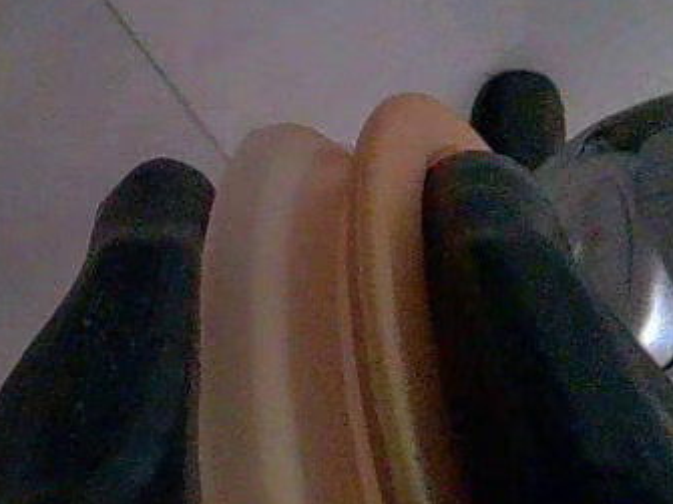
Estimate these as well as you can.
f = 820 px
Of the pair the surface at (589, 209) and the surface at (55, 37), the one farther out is the surface at (55, 37).
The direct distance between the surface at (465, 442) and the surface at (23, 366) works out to 36 millimeters.
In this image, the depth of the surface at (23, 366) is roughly 64 millimeters.
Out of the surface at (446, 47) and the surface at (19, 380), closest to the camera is the surface at (19, 380).
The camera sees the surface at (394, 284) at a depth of 75 millimeters.
